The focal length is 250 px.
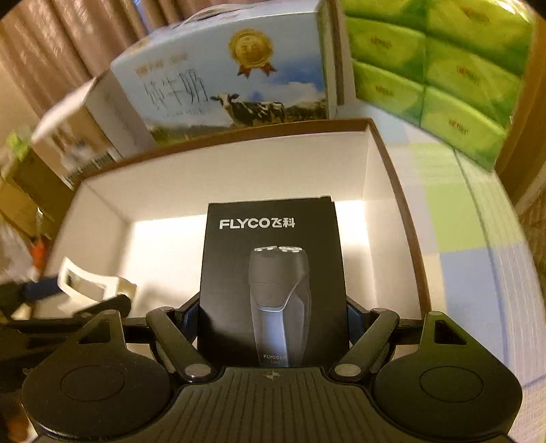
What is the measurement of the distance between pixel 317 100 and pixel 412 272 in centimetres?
20.6

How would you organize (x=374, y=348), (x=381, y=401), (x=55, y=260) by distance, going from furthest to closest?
(x=55, y=260)
(x=374, y=348)
(x=381, y=401)

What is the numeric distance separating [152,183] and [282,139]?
0.156 m

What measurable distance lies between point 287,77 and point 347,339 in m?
0.247

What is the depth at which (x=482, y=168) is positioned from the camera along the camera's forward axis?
10.58 inches

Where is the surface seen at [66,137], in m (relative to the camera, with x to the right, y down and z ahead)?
(-0.299, -0.142, 0.258)

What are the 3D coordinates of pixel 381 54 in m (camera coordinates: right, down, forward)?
(0.155, -0.259, 0.271)

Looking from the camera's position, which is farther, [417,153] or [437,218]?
[417,153]

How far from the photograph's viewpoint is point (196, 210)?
1.016ft

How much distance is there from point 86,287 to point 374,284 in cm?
27.1

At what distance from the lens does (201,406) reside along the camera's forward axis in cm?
4.4

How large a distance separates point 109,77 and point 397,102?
0.464 metres

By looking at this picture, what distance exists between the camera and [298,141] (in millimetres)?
216

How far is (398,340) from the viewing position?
80mm

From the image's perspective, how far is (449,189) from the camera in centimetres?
26.7

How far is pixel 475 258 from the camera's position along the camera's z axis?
218 millimetres

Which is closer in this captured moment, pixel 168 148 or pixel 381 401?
pixel 381 401

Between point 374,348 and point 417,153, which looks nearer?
point 374,348

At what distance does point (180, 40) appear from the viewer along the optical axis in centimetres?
20.3

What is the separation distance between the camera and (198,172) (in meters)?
0.252

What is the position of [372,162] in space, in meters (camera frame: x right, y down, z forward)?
(0.089, -0.065, 0.210)

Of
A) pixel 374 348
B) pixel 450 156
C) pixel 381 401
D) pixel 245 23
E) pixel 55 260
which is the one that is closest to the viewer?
pixel 381 401

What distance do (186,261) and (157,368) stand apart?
0.247m
